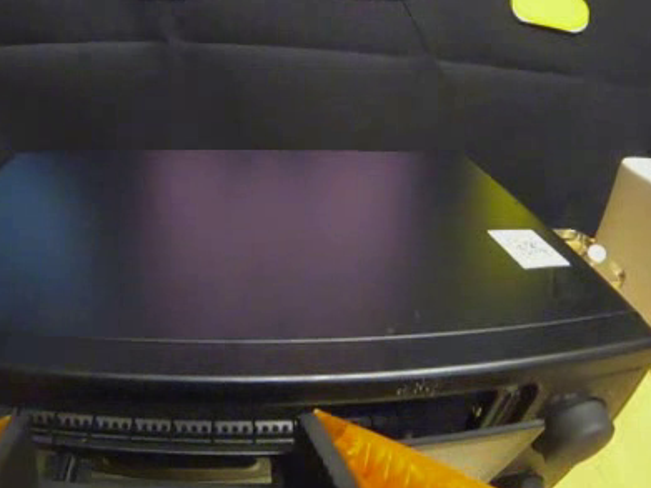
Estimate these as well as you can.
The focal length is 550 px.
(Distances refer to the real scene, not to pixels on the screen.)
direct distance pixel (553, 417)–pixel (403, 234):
12 cm.
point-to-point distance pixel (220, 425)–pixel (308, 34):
58 cm.
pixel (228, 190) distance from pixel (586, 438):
22 cm.
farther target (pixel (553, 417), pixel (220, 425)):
Pixel (553, 417).
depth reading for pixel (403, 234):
26 cm.
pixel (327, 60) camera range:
64 cm.
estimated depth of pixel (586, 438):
19 cm.
